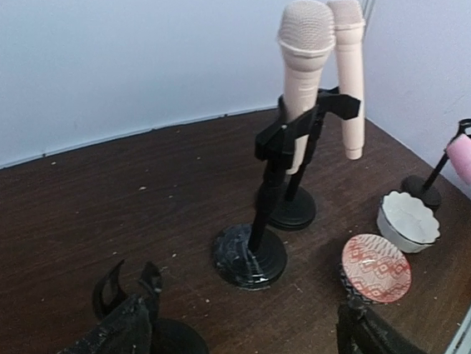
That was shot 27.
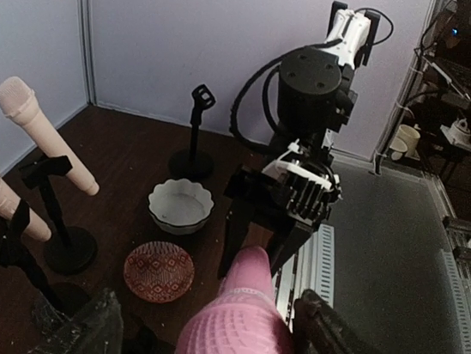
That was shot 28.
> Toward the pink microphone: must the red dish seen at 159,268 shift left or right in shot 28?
left
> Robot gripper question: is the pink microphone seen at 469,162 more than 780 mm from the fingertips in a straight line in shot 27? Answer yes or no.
No.
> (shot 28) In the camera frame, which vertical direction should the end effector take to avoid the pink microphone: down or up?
down
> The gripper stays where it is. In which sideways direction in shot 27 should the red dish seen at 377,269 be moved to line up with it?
left
